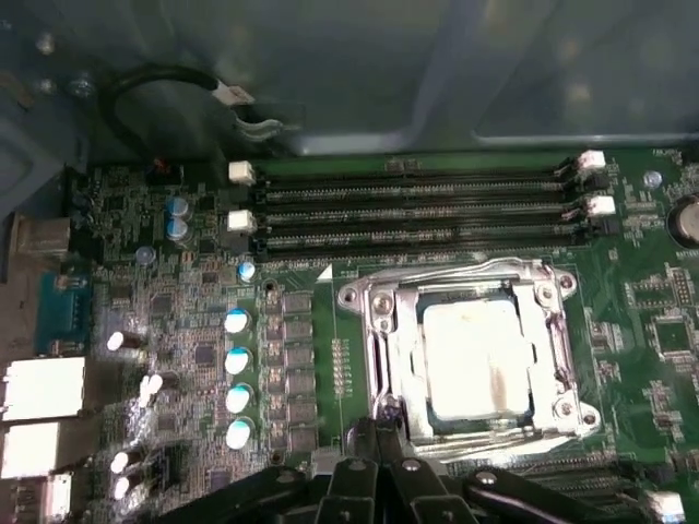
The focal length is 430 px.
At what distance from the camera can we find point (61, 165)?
0.134 m

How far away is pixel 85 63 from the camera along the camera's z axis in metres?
0.127

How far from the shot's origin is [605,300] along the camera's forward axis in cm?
18.9

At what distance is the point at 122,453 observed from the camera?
152mm

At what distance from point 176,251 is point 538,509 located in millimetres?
154

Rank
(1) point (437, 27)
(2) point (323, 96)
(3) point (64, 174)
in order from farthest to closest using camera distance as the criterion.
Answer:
(3) point (64, 174) → (2) point (323, 96) → (1) point (437, 27)

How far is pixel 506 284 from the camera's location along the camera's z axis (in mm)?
181

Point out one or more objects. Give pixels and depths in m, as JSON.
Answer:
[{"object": "cpu", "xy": [477, 358], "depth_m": 0.171}, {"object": "metal socket bracket", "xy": [384, 329], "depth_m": 0.175}]

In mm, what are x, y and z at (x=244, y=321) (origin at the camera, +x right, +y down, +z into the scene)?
(-40, 21, 168)

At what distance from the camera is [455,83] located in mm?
153

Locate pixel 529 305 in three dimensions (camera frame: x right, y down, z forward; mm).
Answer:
(75, 15, 179)

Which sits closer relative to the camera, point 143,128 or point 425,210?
point 143,128

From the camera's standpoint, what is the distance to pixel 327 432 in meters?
0.169

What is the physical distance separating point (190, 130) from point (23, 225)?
2.66 inches

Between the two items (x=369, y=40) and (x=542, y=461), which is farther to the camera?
(x=542, y=461)

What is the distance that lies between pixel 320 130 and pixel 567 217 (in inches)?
4.51

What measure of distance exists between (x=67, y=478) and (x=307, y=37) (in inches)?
6.45

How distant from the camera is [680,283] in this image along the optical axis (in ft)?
0.637
